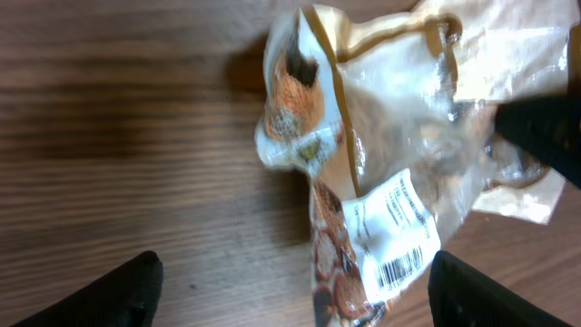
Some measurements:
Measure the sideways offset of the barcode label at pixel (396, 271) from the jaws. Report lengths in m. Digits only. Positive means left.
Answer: -0.032
